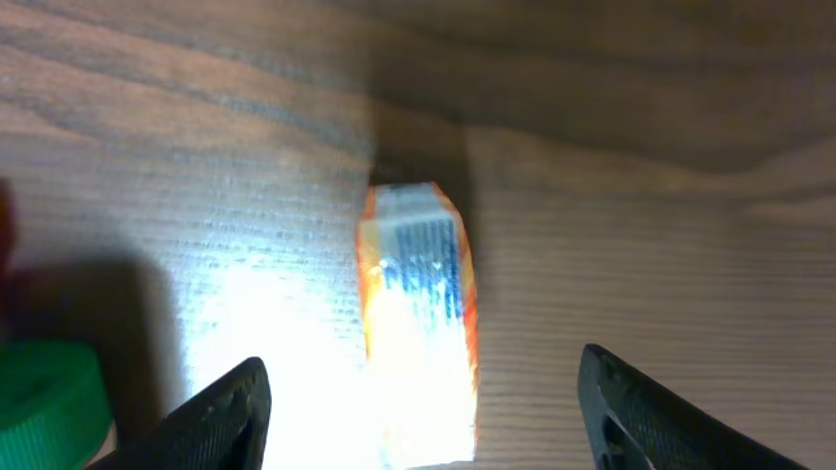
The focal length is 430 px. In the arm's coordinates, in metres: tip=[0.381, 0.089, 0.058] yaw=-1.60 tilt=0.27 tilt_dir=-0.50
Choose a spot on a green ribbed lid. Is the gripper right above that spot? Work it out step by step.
Green ribbed lid: pixel (56, 418)
Spot straight below the gripper: (407, 360)
Offset right in the image ≈ -0.096 m
Offset up in the image ≈ -0.021 m
Image right, in the arm's axes = (cos(yaw), sin(yaw)) = (cos(-1.60), sin(-1.60)) = (-0.029, -1.000)
Image up, in the arm's axes = (-sin(yaw), cos(yaw)) = (1.000, -0.029)
Move = offset right × image right + offset up × image up = -0.096 × (-0.029, -1.000) + (-0.021) × (1.000, -0.029) = (-0.018, 0.097) m
Target = tip + move = (0.381, 0.089) + (-0.018, 0.097) = (0.363, 0.186) m
Length of the move = √((-0.018)² + 0.097²) = 0.099 m
Lined up (within 0.02 m)? 0.099 ≥ 0.02, so no
